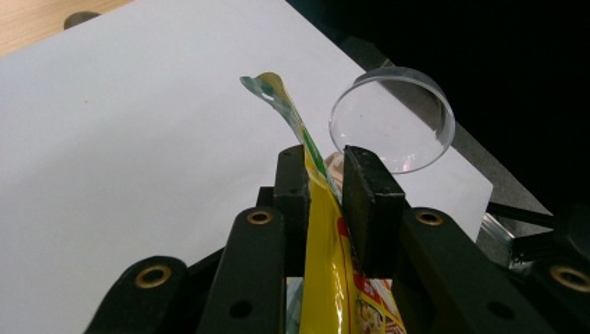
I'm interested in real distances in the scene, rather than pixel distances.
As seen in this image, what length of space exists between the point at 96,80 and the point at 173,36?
98 millimetres

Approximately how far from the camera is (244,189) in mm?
304

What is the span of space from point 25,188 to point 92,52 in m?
0.147

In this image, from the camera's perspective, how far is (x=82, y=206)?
24.7 cm

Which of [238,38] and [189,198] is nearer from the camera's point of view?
[189,198]

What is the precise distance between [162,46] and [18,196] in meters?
0.197

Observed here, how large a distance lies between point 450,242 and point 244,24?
39.4 cm

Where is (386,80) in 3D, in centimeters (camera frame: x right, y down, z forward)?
(5.5, -5.3, 18.4)

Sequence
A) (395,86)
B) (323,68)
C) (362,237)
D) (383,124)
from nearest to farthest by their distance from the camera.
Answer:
(362,237) < (395,86) < (383,124) < (323,68)

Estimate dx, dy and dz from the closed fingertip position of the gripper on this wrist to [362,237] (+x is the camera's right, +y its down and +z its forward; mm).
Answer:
(8, 17, -29)

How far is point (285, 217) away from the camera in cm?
8.1

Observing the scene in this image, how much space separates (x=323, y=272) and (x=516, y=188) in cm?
167.0

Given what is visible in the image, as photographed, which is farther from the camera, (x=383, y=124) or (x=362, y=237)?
(x=383, y=124)

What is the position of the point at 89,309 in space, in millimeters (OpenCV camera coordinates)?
(-153, 106, 224)

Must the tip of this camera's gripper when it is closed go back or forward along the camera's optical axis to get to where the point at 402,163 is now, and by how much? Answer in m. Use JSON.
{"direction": "forward", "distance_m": 0.107}

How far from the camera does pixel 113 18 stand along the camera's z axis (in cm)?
32.4

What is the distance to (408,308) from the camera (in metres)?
0.071

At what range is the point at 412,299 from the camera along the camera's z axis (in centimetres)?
7.0

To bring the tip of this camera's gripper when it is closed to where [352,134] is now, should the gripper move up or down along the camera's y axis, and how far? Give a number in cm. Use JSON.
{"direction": "up", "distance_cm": 2.6}

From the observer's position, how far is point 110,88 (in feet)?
0.964

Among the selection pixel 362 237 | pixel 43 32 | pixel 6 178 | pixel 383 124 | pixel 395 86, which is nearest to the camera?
pixel 362 237

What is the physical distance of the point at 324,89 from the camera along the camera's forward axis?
0.396m

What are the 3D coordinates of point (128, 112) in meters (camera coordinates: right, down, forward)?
(-0.161, -0.054, 0.291)

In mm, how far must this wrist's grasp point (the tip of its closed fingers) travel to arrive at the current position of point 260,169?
213

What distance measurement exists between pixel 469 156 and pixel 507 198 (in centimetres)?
25.4

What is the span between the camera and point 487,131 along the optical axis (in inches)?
44.28
